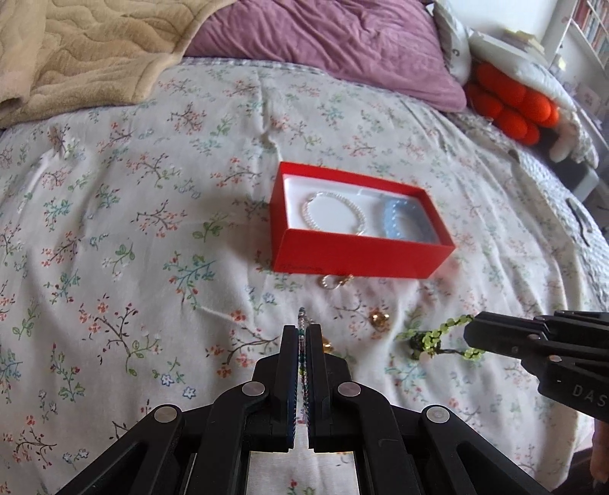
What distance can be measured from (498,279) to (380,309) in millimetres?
215

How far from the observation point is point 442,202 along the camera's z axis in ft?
1.290

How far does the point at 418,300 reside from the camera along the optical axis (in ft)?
0.888

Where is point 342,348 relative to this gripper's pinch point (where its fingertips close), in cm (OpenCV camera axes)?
(3.2, 4.3, 8.9)

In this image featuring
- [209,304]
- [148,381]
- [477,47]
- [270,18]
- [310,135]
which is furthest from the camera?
[477,47]

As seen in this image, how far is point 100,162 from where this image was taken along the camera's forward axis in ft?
0.930

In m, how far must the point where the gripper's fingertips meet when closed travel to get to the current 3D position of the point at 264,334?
0.086

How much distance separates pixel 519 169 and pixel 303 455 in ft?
2.288

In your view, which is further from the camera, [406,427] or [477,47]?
[477,47]

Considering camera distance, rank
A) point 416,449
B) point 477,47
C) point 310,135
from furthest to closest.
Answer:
point 477,47
point 310,135
point 416,449

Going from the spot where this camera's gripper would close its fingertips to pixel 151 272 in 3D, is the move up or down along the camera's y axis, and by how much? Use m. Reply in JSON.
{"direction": "up", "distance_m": 0.020}

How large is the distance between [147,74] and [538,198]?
0.813 meters

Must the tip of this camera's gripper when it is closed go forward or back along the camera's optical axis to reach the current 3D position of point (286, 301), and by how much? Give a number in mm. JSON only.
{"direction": "forward", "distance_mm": 100}

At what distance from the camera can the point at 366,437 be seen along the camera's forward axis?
0.191 feet

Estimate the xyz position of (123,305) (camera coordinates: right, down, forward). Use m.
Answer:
(-0.147, 0.040, 0.188)

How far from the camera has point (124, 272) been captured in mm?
205

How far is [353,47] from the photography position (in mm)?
545

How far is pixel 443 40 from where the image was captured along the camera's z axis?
61.1cm

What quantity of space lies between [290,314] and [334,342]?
0.043 m

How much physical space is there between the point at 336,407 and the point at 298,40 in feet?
2.319

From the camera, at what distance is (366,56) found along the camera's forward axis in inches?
22.09

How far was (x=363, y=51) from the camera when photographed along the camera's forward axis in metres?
0.553

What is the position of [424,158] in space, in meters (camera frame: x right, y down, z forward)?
(0.220, -0.178, 0.452)

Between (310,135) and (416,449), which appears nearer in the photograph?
(416,449)

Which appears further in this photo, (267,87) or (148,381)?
(267,87)

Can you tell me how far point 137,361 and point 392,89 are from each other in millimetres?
778

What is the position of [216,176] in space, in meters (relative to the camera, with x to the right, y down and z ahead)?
(-0.100, -0.090, 0.295)
